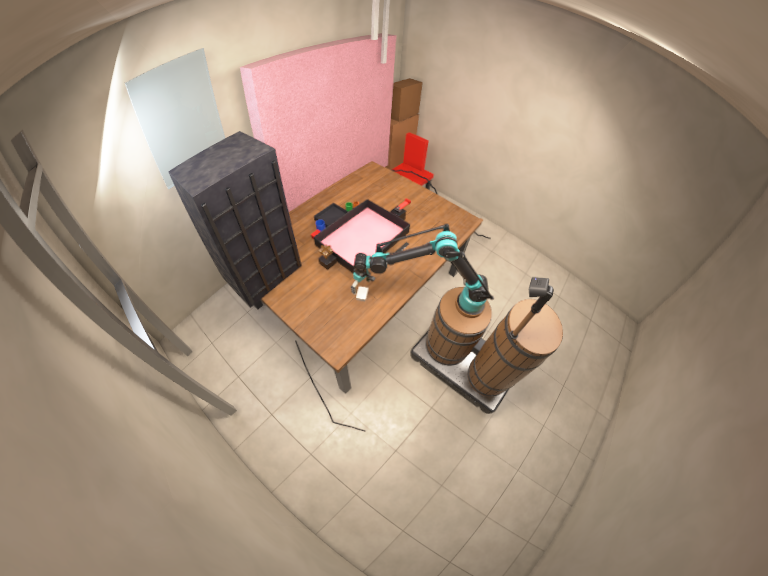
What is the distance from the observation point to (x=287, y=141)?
211.4 centimetres

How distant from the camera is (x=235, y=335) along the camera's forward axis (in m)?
2.59

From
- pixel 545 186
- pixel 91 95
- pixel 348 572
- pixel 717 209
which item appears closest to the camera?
pixel 91 95

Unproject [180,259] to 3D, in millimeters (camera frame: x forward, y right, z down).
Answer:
(2272, -1738, -243)

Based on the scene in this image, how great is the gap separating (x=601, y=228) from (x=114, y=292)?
445.4 centimetres

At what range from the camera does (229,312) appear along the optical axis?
8.932 ft

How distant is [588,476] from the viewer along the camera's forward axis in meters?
1.93

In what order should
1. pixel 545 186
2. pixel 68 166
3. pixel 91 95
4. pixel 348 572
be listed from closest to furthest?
pixel 91 95 → pixel 68 166 → pixel 348 572 → pixel 545 186

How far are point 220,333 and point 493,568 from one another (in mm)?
3051

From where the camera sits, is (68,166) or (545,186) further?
(545,186)

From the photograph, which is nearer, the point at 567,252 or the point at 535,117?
the point at 535,117

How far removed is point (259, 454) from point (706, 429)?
10.086ft

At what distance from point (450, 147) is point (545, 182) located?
1.16m

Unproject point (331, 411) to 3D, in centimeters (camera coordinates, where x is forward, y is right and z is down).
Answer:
(228.2, -40.9, 96.2)

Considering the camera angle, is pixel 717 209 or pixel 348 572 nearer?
pixel 348 572

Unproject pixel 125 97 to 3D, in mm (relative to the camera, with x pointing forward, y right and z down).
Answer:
(1173, -1564, -1153)

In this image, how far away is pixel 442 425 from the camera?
7.389ft

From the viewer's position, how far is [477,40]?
2186 mm

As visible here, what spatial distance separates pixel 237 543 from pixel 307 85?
2719mm

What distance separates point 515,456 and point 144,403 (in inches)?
101.41

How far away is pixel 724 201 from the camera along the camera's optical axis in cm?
143.1

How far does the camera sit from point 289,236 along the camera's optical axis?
1.84 metres

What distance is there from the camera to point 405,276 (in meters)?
2.13
